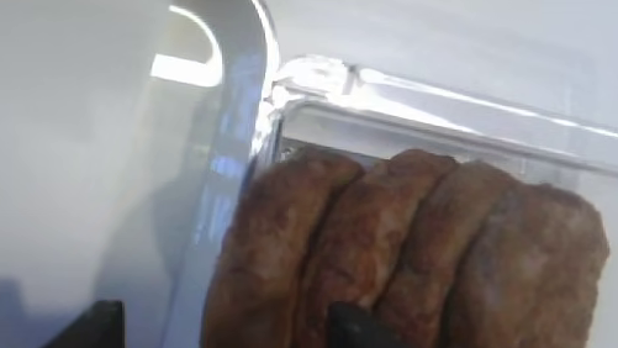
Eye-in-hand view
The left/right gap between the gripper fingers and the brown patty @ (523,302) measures 7 centimetres right.
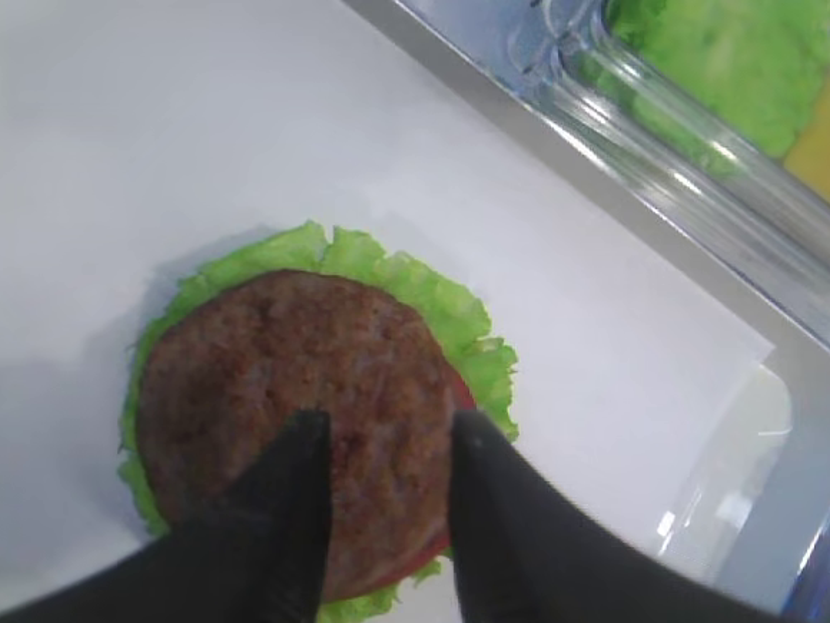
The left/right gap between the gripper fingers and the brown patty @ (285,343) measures 3 centimetres left.
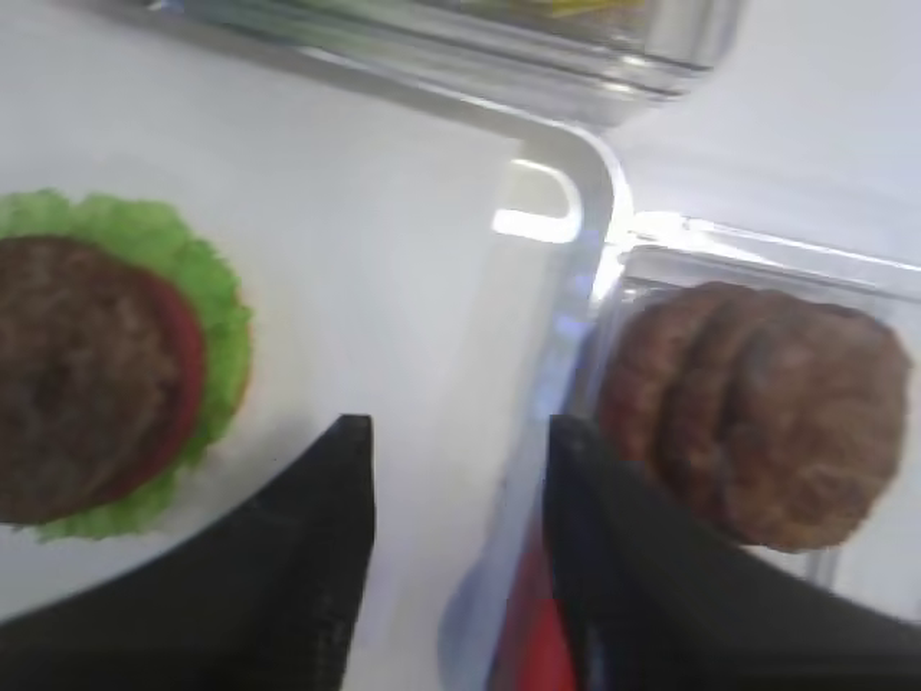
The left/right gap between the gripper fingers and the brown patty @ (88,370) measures 12 centimetres left.
